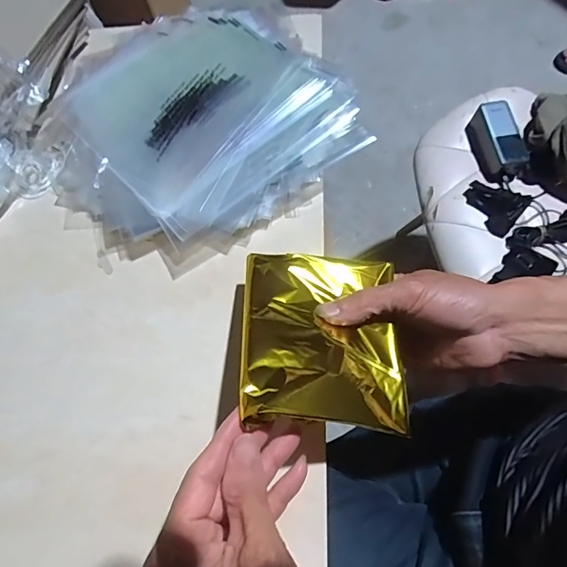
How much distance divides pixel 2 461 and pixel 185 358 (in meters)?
0.155

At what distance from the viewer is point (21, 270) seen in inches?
15.47

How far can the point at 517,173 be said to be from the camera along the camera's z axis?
2.557ft

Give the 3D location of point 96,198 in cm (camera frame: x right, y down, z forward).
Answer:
(-17.5, -7.9, 40.4)

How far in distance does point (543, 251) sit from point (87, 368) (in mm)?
708

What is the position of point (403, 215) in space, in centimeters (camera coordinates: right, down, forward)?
(36.8, -20.8, 132.0)

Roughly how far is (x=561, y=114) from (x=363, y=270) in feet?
2.197

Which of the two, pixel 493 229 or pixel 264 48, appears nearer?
pixel 264 48

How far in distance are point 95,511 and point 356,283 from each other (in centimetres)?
25.5

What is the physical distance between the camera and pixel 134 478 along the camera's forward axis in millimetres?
316

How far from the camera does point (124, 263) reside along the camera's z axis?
39.0 centimetres

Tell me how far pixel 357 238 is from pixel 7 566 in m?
1.153

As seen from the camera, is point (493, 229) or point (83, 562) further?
point (493, 229)

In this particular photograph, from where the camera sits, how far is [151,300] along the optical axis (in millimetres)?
371

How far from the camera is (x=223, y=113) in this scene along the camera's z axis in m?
0.413

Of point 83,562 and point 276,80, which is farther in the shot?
point 276,80

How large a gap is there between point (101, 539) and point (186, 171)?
297mm

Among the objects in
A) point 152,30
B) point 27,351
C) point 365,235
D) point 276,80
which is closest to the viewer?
point 27,351

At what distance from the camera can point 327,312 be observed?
311mm

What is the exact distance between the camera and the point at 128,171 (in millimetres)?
394

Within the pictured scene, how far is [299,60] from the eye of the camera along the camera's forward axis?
0.430 meters

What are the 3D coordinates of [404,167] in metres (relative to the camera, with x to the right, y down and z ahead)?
(0.384, -0.367, 1.370)

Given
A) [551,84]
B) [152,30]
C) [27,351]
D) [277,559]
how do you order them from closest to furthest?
[277,559], [27,351], [152,30], [551,84]
